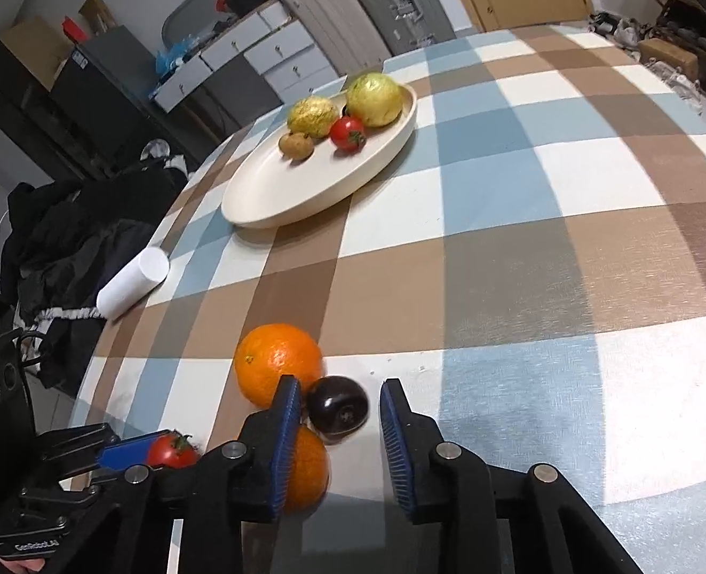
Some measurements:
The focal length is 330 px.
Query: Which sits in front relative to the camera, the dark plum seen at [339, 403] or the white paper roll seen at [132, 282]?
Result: dark plum
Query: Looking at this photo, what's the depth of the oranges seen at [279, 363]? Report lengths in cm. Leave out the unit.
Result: 13.5
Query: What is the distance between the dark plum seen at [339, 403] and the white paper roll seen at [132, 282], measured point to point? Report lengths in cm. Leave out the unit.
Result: 32.6
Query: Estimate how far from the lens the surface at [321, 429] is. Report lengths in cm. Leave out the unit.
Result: 12.4
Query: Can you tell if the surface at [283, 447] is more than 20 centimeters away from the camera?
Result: no
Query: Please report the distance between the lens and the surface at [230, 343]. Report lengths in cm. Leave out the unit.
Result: 21.3
